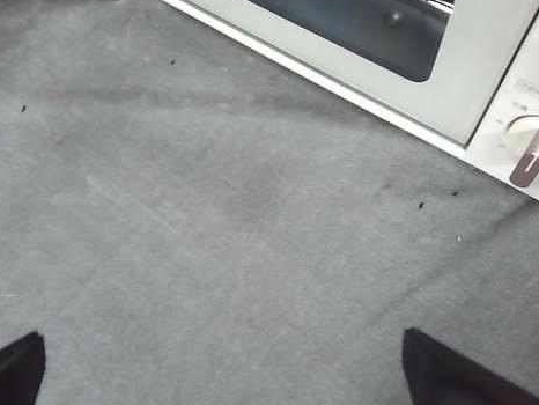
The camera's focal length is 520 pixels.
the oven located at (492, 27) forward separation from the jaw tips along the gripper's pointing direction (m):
0.137
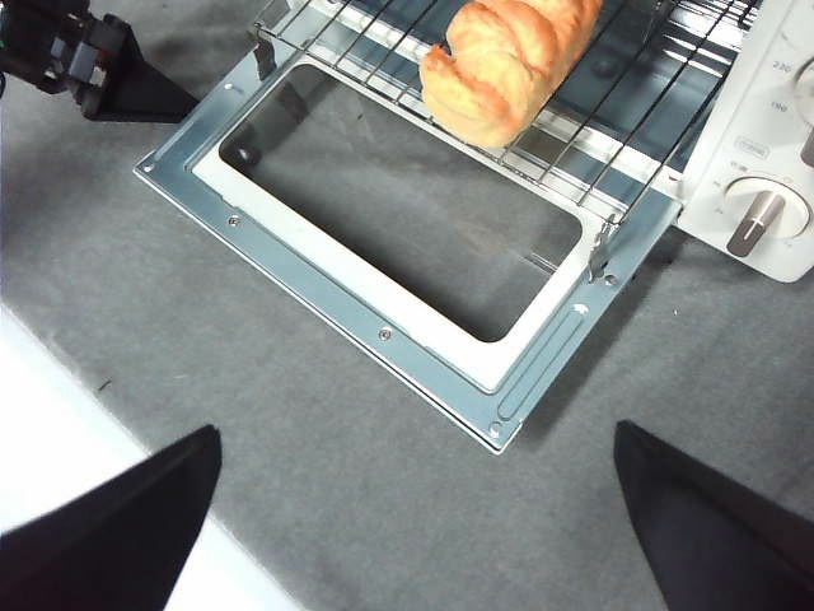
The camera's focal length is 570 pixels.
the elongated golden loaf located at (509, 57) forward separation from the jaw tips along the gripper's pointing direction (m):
0.173
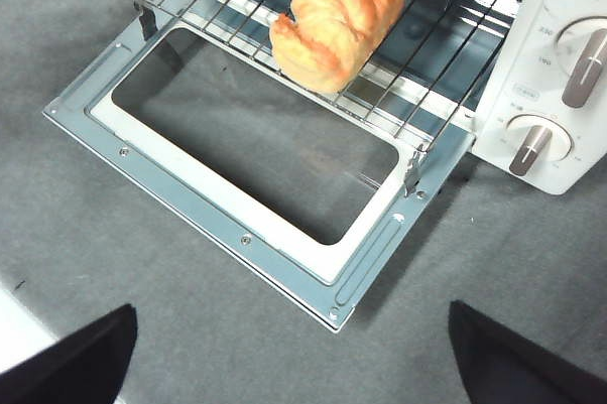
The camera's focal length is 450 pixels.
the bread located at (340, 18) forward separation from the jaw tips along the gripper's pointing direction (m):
0.180
